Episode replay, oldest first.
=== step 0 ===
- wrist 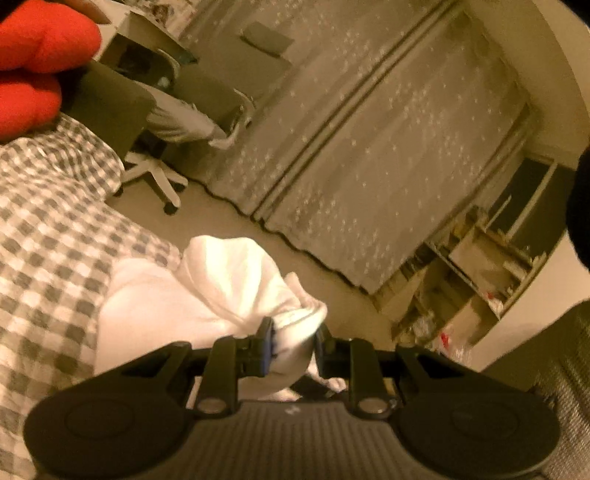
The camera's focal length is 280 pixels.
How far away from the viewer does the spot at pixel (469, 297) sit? roughly 5.3 ft
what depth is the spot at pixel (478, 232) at roughly 6.4 ft
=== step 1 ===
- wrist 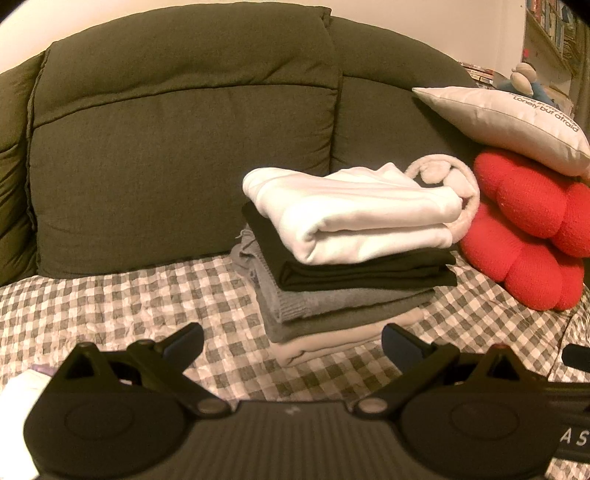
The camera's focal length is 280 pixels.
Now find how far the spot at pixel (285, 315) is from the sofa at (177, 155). roughly 1.0 ft
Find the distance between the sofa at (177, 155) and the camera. roughly 1.2 ft
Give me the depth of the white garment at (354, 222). roughly 0.6 ft
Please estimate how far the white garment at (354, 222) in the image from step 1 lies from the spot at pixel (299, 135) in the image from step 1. roughly 0.9 ft
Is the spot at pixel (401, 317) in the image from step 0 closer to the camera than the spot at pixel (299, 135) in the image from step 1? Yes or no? no
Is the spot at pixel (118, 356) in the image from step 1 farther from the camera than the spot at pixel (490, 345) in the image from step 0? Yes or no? no
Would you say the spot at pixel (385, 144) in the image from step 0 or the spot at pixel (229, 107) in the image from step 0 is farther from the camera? the spot at pixel (385, 144) in the image from step 0
